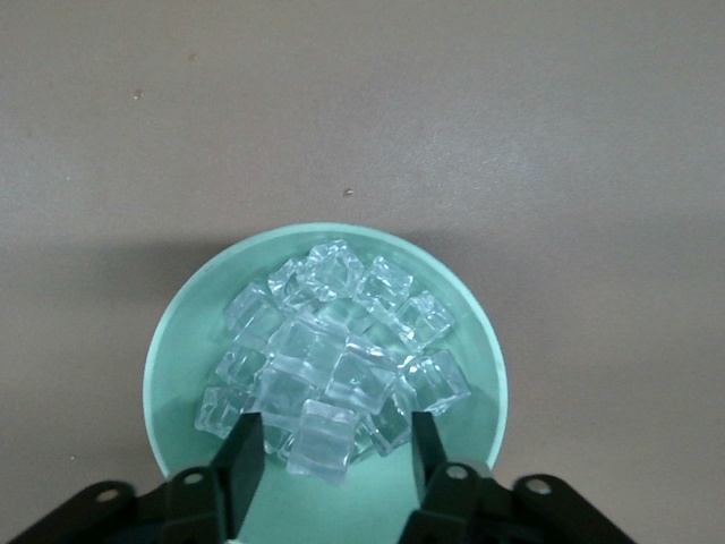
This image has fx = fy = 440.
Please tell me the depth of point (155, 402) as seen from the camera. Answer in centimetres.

16.3

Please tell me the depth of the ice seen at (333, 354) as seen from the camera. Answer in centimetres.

18.4

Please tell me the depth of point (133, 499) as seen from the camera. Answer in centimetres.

10.7

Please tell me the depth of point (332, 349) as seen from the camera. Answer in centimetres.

18.4

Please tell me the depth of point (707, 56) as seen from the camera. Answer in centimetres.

19.6

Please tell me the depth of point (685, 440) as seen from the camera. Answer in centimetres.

21.9

